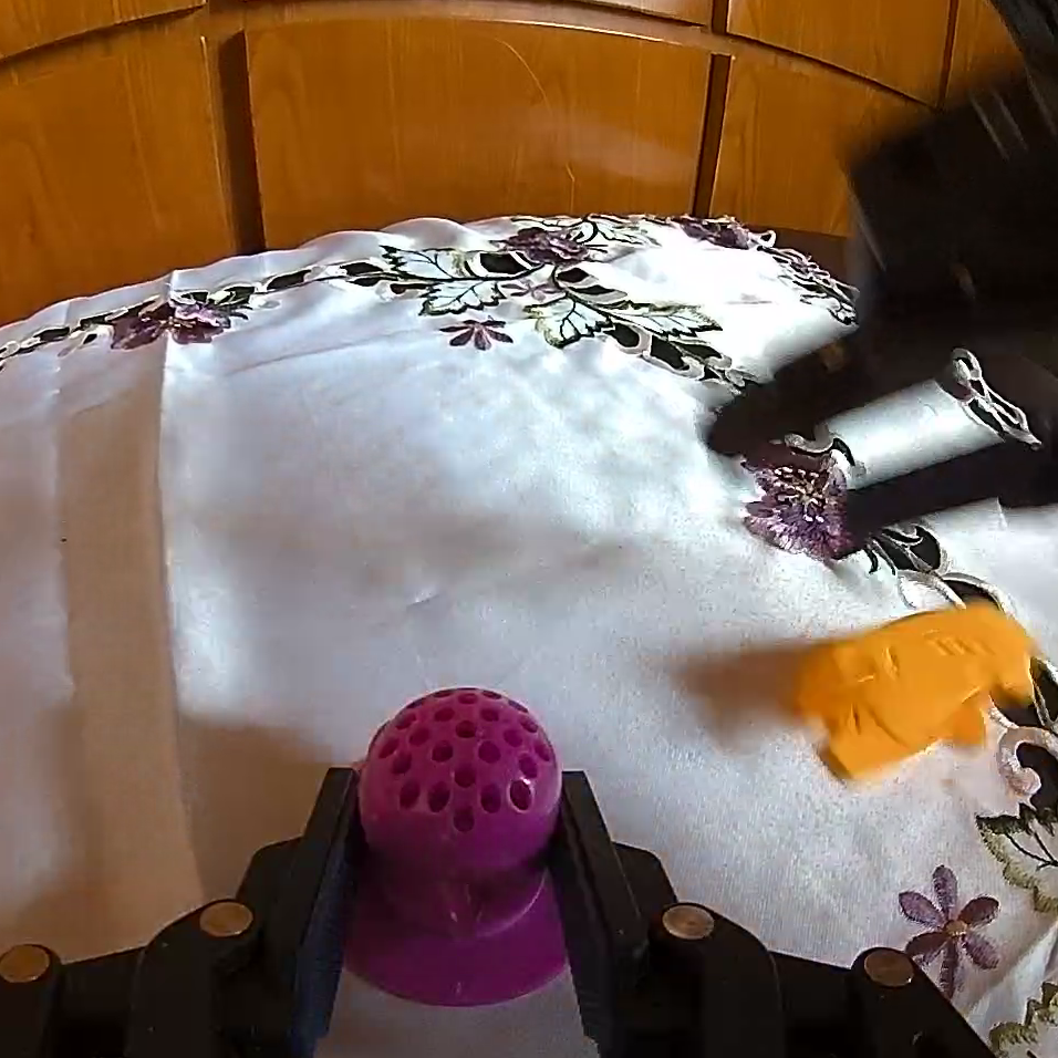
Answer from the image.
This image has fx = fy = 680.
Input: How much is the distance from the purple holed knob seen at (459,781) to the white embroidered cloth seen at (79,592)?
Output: 12.3 cm
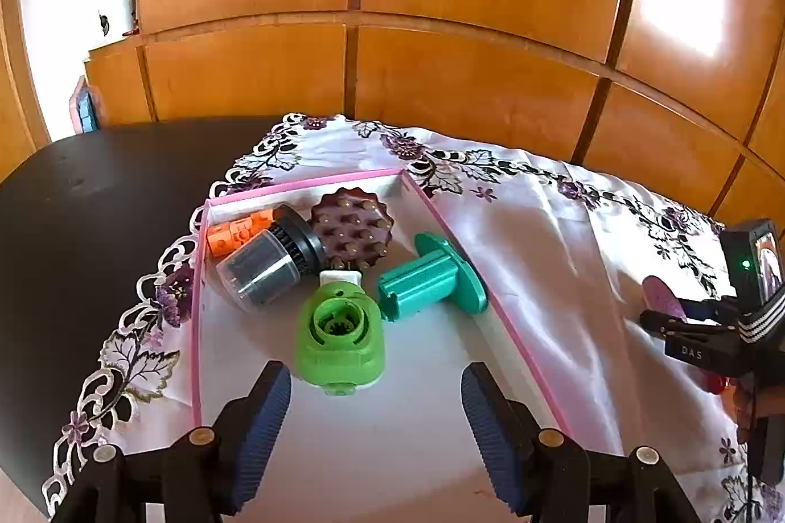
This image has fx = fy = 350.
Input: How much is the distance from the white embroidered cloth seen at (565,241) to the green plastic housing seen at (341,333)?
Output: 25.5 cm
